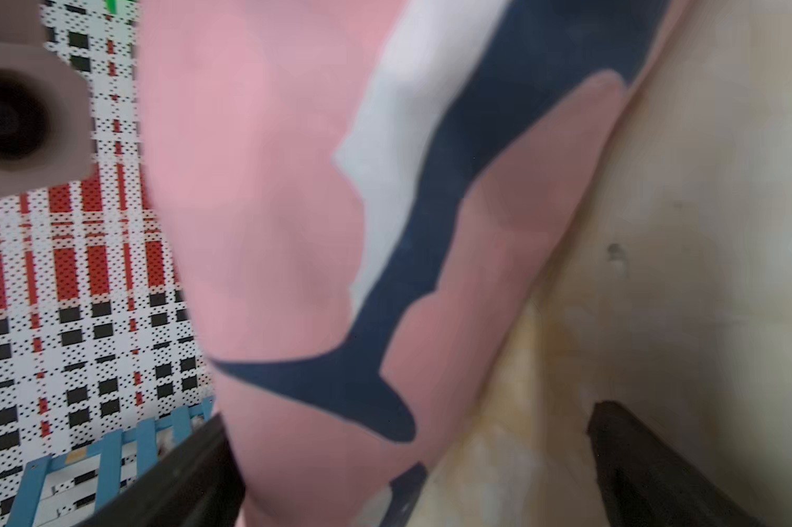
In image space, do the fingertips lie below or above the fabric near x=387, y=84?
below

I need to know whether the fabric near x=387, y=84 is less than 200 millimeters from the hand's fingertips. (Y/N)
Y

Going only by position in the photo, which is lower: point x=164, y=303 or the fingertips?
the fingertips

